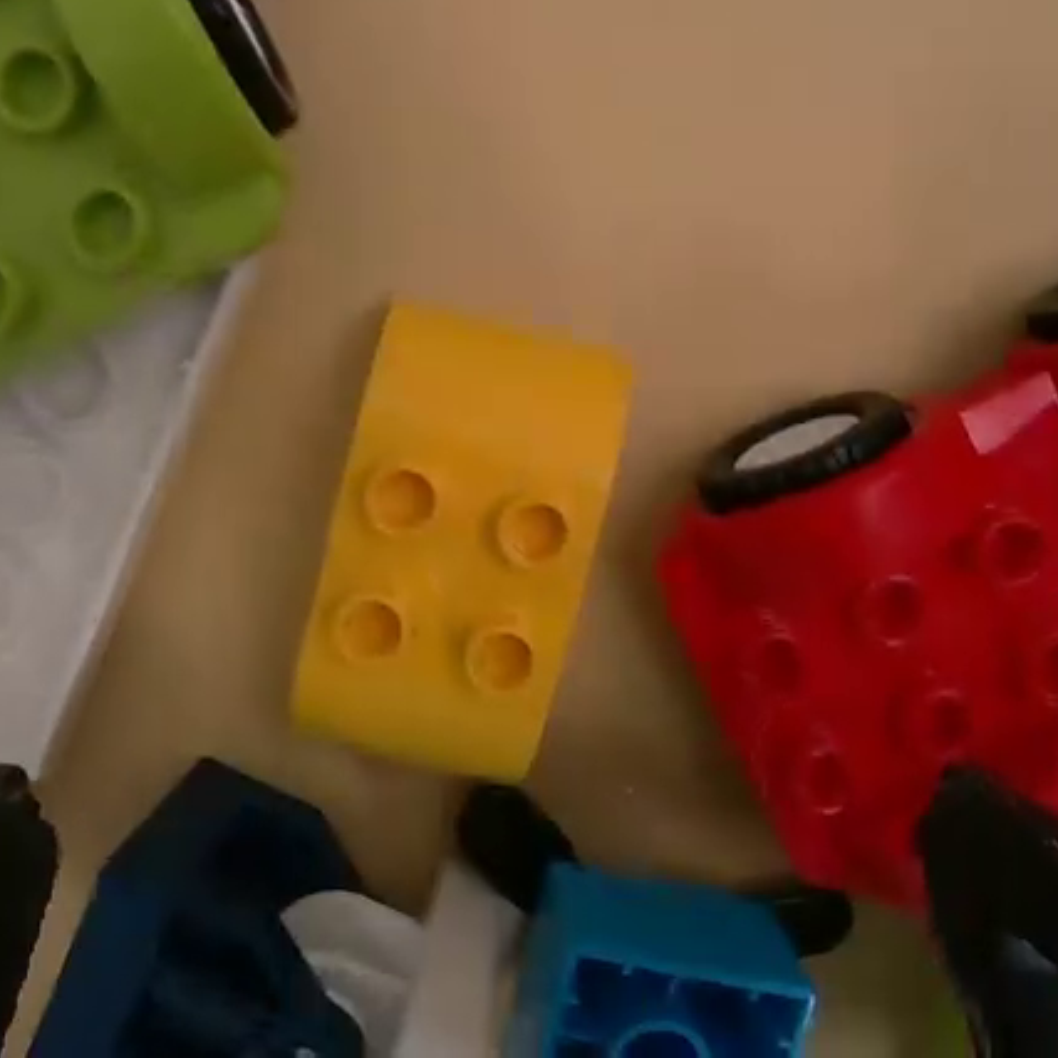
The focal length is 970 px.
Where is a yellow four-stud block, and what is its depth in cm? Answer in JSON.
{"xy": [467, 541], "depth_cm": 11.8}
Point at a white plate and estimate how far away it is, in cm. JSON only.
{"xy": [11, 541], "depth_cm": 12.7}
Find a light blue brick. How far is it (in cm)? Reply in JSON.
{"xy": [665, 970], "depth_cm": 11.3}
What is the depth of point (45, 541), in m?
0.127
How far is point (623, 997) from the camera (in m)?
0.115
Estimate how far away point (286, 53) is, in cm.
13.0
